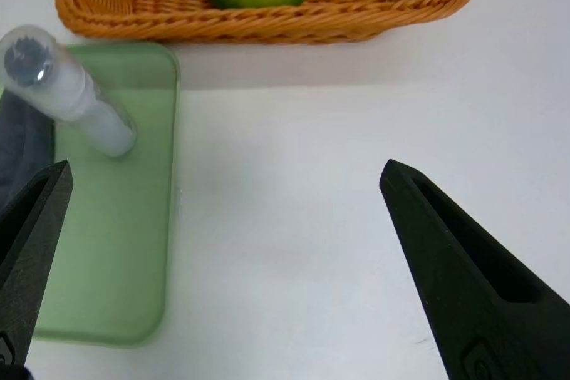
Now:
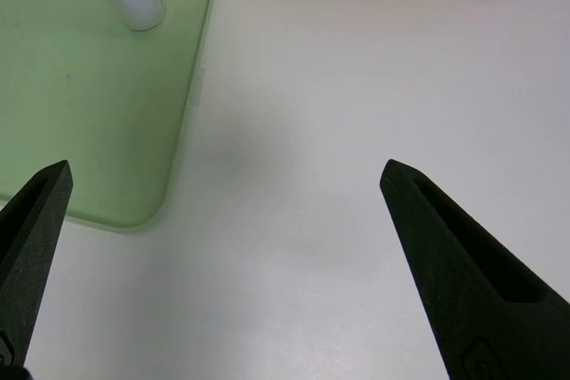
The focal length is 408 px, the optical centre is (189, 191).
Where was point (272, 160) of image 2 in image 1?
[257, 255]
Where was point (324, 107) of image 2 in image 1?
[294, 198]
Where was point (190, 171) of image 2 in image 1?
[183, 277]
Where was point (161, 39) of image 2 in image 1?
[137, 158]
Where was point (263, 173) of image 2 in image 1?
[250, 268]
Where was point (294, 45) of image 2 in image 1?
[257, 145]
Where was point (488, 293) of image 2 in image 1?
on the gripper
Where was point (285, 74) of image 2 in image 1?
[254, 173]
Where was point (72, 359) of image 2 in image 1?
out of view
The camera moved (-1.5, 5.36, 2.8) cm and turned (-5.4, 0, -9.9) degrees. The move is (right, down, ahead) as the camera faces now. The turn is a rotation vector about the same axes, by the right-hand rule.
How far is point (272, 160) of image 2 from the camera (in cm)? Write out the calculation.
In image 1: (257, 255)
Lens distortion: small
Without the rotation = (257, 255) rotated by (5.4, 0, 9.9) degrees = (248, 227)
Parallax in y = 227 − 160 = 67 px
Pixels from centre = 227 − 191 = 36 px
Depth = (focal length × move down − pixels from centre × move ahead) / parallax = (408 × 5.36 − 36 × 2.8) / 67 = (2186.88 − 100.8) / 67 = 2086.08 / 67 = 31.1 cm
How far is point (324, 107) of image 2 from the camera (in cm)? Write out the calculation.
In image 1: (294, 198)
Lens distortion: small
Without the rotation = (294, 198) rotated by (5.4, 0, 9.9) degrees = (295, 178)
Parallax in y = 178 − 107 = 71 px
Pixels from centre = 178 − 191 = -13 px
Depth = (focal length × move down − pixels from centre × move ahead) / parallax = (408 × 5.36 − (-13) × 2.8) / 71 = (2186.88 − (-36.4)) / 71 = 2223.28 / 71 = 31.3 cm
